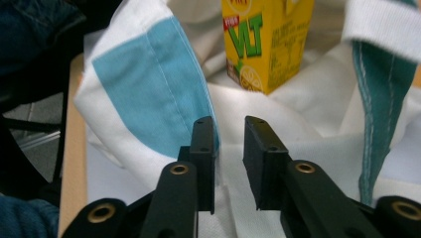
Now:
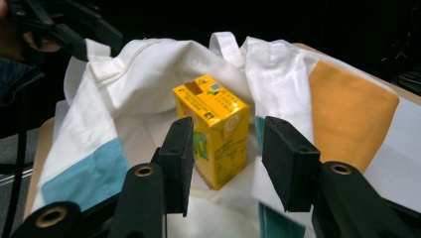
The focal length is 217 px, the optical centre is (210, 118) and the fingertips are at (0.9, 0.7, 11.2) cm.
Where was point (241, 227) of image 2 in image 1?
[303, 126]
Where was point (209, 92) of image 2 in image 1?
out of view
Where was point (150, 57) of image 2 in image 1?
out of view
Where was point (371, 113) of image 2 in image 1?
out of view
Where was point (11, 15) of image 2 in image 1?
out of view
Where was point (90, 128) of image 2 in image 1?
[142, 15]
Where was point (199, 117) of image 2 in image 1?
out of view
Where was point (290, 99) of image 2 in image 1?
out of view
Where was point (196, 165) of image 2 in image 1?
[239, 75]
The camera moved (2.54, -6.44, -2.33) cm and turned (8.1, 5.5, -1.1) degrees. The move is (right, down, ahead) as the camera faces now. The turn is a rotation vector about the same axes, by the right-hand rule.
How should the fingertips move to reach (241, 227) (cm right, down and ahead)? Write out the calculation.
Match in image 1: (303, 126)
Lens distortion: small
Corrected for the turn = (303, 126) rotated by (-8.1, -5.5, 1.1) degrees = (280, 158)
Disparity in y = 158 - 227 = -69 px
Pixels from centre = 158 - 118 = 40 px
Depth = (focal length * move down - pixels from centre * move ahead) / disparity = (217 * (-6.44) - 40 * (-2.33)) / (-69) = (-1397.48 - (-93.2)) / (-69) = -1304.28 / (-69) = 18.9 cm
Right of the camera = (x - centre x) * depth / focal length = (241 - 210) * 18.9 / 217 = 2.7 cm
Down from the camera = (y - centre y) * depth / focal length = (227 - 118) * 18.9 / 217 = 9.5 cm
From the fingertips = (right, down, depth) - fingertips = (2.7, 9.5, 18.9) - (0.9, 0.7, 11.2) = (1.8, 8.8, 7.7) cm
Between the fingers? no
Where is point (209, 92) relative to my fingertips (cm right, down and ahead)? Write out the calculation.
Match in image 1: out of view, so can't triangulate
Depth by eye ≈ 19.1 cm
Right of the camera = (x - centre x) * depth / focal length = (209 - 210) * 19.1 / 217 = -0.1 cm
Down from the camera = (y - centre y) * depth / focal length = (92 - 118) * 19.1 / 217 = -2.3 cm
From the fingertips = (right, down, depth) - fingertips = (-0.1, -2.3, 19.1) - (0.9, 0.7, 11.2) = (-1.0, -3.0, 7.9) cm
Between the fingers? no
